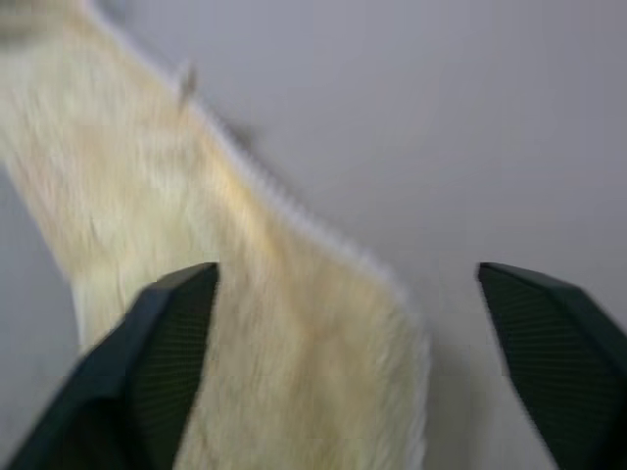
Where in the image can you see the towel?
[265, 324]

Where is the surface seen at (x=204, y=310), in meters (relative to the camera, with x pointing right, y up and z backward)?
(-0.024, -0.018, -0.091)

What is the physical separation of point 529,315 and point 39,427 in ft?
0.294

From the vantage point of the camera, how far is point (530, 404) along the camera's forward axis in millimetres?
80

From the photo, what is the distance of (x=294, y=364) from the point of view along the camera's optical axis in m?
0.157

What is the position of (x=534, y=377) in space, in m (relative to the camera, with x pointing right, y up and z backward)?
(0.046, -0.029, -0.078)

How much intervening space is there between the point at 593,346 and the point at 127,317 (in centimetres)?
8.0

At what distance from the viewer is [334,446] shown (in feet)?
0.462

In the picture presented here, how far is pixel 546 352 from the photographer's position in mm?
75

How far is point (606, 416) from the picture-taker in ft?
0.202

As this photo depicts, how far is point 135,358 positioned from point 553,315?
0.075 metres

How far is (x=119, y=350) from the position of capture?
0.202 feet

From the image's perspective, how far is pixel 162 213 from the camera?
0.644 feet

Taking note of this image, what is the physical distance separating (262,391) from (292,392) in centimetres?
1.2

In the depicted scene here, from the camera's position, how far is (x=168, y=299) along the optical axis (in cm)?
7.2
